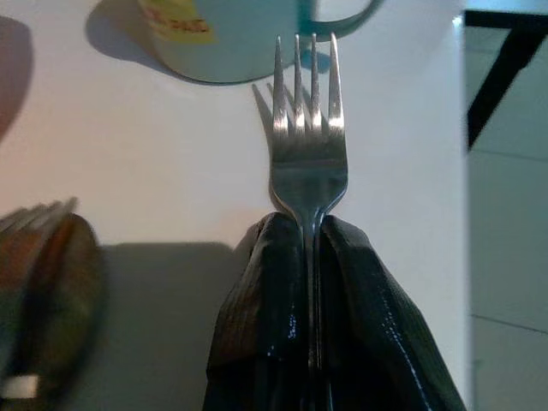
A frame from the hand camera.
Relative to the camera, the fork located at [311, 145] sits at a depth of 0.125m.
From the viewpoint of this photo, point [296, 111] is 0.133m away.
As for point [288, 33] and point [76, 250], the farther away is point [288, 33].
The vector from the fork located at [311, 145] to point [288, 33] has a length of 0.047m.
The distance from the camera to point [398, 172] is 0.118m.
